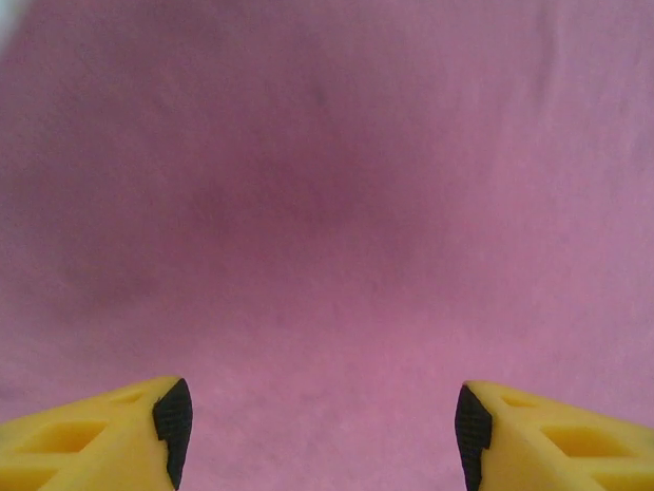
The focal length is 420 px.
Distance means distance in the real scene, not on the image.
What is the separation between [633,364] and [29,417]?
0.735 feet

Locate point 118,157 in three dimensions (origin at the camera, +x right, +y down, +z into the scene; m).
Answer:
(-0.060, -0.025, 0.117)

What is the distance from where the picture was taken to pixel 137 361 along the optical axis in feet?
0.393

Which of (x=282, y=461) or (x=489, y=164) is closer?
(x=282, y=461)

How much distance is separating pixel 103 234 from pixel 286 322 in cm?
6.0

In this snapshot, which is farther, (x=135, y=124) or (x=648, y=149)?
(x=648, y=149)

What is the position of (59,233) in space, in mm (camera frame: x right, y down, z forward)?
(-74, -3, 113)

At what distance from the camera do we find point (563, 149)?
171 mm

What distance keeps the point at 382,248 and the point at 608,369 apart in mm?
122

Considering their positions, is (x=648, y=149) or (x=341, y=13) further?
(x=648, y=149)

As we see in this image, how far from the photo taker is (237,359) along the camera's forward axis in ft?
0.424

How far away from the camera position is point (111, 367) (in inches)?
4.62

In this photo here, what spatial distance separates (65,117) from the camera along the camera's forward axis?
4.44 inches

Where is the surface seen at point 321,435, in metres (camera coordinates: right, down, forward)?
(-0.002, 0.064, 0.139)

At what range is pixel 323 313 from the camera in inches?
5.44

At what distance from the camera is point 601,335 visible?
0.591ft

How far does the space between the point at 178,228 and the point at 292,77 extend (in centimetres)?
6.0

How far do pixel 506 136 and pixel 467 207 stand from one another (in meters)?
0.033

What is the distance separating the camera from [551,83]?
6.62 inches

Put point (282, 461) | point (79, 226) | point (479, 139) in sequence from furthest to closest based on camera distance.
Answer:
point (479, 139)
point (282, 461)
point (79, 226)

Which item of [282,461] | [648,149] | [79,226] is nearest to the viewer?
[79,226]

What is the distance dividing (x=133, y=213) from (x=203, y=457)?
0.253 ft

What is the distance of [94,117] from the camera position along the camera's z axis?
0.377ft
